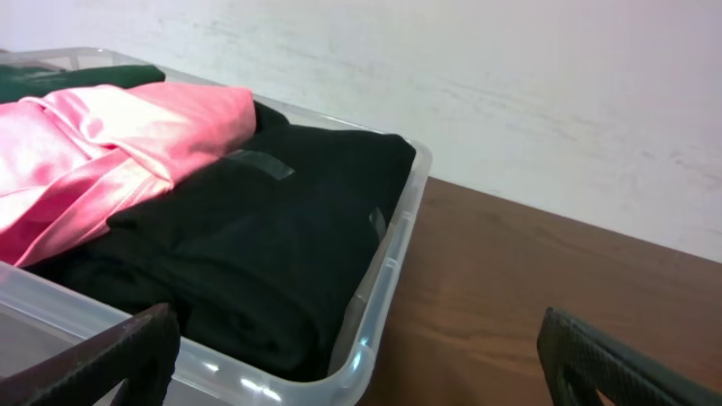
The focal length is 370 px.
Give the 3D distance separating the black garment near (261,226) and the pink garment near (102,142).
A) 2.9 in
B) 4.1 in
B)
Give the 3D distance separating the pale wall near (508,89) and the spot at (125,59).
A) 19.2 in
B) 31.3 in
A)
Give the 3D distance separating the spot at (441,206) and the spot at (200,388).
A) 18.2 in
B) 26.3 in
A)
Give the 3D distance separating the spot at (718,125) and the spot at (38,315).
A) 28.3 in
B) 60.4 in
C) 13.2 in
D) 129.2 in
A)
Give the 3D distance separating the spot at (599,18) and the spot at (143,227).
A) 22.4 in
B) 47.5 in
A)
